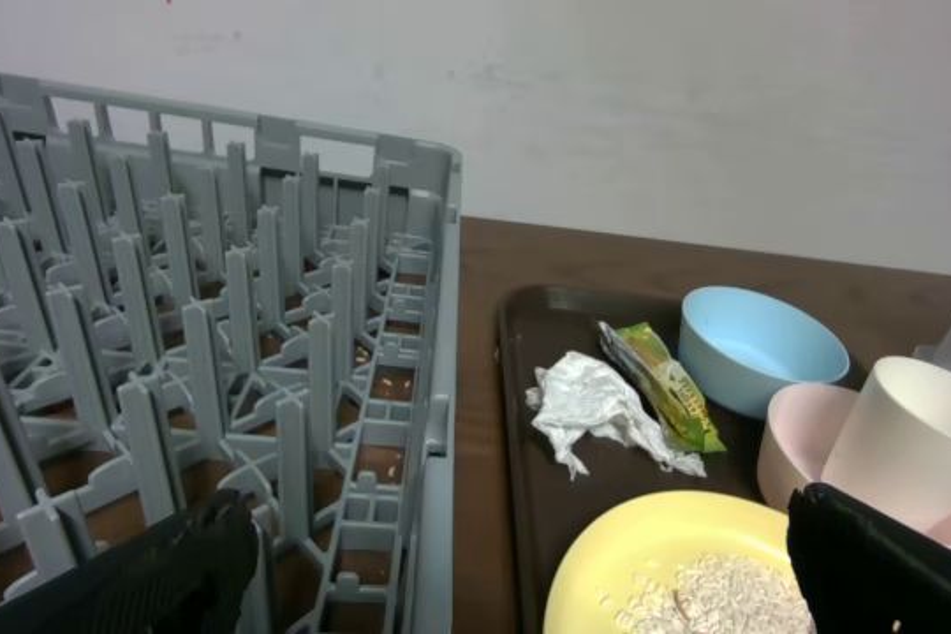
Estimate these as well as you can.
Tell me which is farther from the gripper's fingertips, the yellow-green wrapper at [634, 346] or the big yellow plate at [680, 525].
A) the big yellow plate
B) the yellow-green wrapper

B

Looking at this image, would you say the gripper sits to the right of the textured dark brown tray at [548, 314]?
A) No
B) Yes

A

Would carrying the big yellow plate at [680, 525] to the light blue bowl at [754, 346] move it farther from the camera or closer to the camera?
A) closer
B) farther

B

Name the horizontal side of the light blue bowl at [754, 346], as seen in the picture, where the gripper is.
A) right
B) left

B

